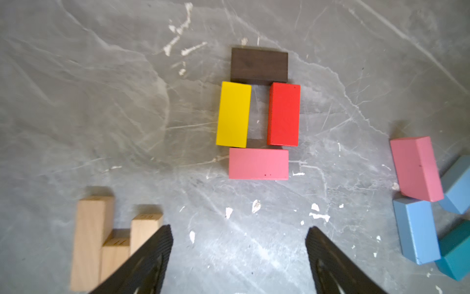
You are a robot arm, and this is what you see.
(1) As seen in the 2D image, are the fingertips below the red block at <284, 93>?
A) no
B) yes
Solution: B) yes
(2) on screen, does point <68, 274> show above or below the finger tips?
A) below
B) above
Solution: A) below
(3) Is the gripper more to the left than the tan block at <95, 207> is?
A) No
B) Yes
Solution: A) No
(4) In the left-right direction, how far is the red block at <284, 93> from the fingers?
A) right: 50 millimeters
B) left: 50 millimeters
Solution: A) right: 50 millimeters
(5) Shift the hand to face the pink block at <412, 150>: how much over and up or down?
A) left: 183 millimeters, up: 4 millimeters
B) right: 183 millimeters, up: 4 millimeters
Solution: B) right: 183 millimeters, up: 4 millimeters
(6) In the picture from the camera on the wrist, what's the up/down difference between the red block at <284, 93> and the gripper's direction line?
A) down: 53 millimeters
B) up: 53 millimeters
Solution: B) up: 53 millimeters
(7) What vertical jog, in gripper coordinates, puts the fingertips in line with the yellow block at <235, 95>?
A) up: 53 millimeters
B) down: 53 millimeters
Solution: A) up: 53 millimeters
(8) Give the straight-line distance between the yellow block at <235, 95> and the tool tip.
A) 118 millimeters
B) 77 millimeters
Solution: A) 118 millimeters
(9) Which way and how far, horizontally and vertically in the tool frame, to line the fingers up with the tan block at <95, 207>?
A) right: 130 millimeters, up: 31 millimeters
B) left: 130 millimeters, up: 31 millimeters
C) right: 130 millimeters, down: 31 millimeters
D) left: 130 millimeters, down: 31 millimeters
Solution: D) left: 130 millimeters, down: 31 millimeters
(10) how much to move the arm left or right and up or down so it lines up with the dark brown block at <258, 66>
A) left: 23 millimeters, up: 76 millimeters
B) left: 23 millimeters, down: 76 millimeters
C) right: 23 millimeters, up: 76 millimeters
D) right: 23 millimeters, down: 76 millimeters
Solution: C) right: 23 millimeters, up: 76 millimeters
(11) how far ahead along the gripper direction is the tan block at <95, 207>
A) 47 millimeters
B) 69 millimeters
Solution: A) 47 millimeters
